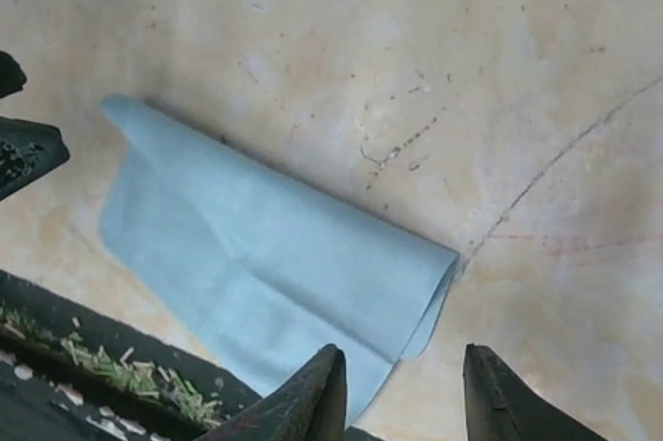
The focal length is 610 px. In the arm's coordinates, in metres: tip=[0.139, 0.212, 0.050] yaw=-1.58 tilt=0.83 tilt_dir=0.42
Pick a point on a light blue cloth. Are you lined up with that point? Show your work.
Light blue cloth: pixel (274, 269)
Spot straight below the gripper: (466, 322)
Error right in the image ≈ -0.066 m
Error up in the image ≈ 0.013 m
Image right, in the arm's axes = (cos(yaw), sin(yaw)) = (cos(-1.58), sin(-1.58)) = (-0.009, -1.000)
Image up, in the arm's axes = (-sin(yaw), cos(yaw)) = (1.000, -0.009)
Move = error right × image right + error up × image up = -0.066 × (-0.009, -1.000) + 0.013 × (1.000, -0.009) = (0.014, 0.066) m
Target = tip + move = (0.139, 0.212) + (0.014, 0.066) = (0.153, 0.278) m
Length of the move = √(0.014² + 0.066²) = 0.067 m
Lined up (within 0.02 m)? 0.067 ≥ 0.02, so no
